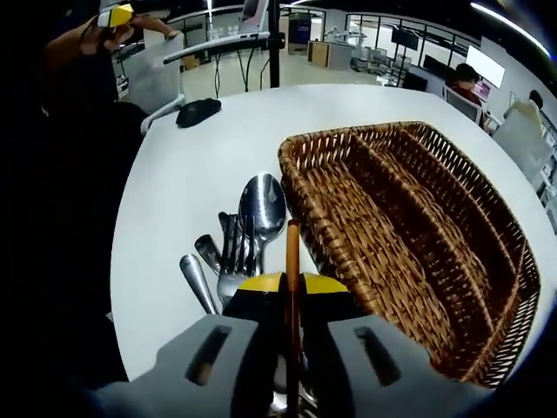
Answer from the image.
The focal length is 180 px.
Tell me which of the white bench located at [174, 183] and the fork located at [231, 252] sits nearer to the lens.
The fork
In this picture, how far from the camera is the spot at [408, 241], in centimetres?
13.9 cm
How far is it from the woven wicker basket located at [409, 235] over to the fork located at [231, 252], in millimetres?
158 mm
